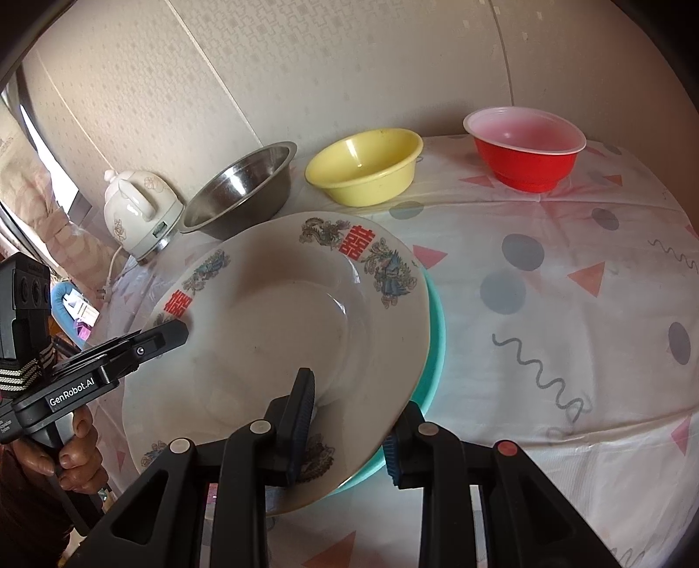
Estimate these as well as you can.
Find the real distance, not the image one, between point (523, 209) and point (560, 352). (in inches) Answer in JSON. Answer: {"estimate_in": 4.8}
How far off is point (484, 209) from point (448, 394)? (in inches) Answer in JSON. Answer: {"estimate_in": 5.8}
distance from camera to point (389, 144)? (in inches) Answer in JSON. Answer: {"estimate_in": 9.6}
what is distance of point (484, 209) to the camera
(in inches) Answer in JSON. Answer: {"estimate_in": 7.2}
What's the range from the camera to point (560, 352)? (in inches) Answer in JSON. Answer: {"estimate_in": 4.4}
I'd like to know which is nearer the camera: point (448, 394) or point (326, 472). Answer in JSON. Answer: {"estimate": "point (326, 472)"}
What's the distance to point (523, 209) from the camera position? (in inches) Answer in JSON. Answer: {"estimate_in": 6.7}
What depth would a depth sensor at the camera report for point (295, 95)? (in inches) Answer in JSON. Answer: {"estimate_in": 11.6}
